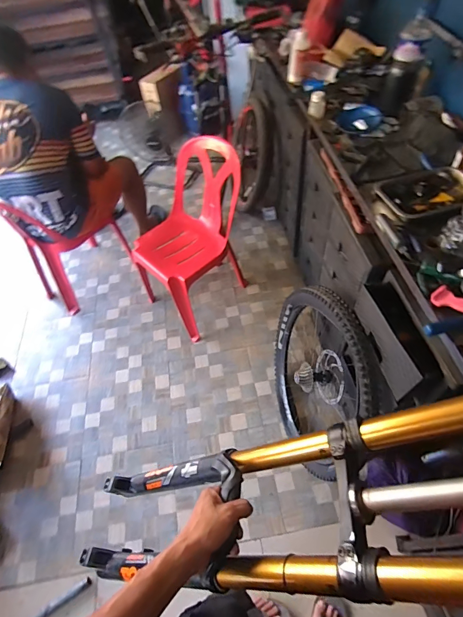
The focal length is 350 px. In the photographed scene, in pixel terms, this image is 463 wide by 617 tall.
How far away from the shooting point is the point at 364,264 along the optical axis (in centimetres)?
104.7

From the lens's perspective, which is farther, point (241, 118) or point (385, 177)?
point (241, 118)

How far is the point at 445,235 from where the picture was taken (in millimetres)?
796

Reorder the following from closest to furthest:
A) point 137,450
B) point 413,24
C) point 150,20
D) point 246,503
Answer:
point 246,503 < point 413,24 < point 137,450 < point 150,20

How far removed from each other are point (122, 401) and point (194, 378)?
1.144 ft

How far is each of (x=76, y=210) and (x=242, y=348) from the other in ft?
3.37

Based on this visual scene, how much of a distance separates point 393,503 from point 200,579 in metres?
0.32

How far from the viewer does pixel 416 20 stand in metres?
1.04

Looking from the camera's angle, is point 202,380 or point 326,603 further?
point 202,380

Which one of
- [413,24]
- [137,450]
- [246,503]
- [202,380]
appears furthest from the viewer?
[202,380]

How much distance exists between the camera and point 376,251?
1017 millimetres

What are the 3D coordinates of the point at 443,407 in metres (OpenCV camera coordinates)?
(0.253, 0.119, 0.413)

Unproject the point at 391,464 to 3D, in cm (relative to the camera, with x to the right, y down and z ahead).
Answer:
(58.4, 57.3, 126.8)

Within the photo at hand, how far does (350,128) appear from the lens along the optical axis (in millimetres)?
1223

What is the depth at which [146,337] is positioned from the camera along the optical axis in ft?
6.04

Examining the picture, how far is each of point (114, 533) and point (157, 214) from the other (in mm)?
1795

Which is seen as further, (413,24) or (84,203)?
(84,203)

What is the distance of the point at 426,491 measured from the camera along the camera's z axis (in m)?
0.39

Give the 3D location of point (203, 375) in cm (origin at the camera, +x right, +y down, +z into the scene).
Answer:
(-13.4, 32.4, 167.4)

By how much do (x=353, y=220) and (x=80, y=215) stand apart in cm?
121.5

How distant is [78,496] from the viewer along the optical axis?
4.605 ft

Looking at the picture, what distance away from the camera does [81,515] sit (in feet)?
4.49

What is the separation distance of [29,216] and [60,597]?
1479 mm
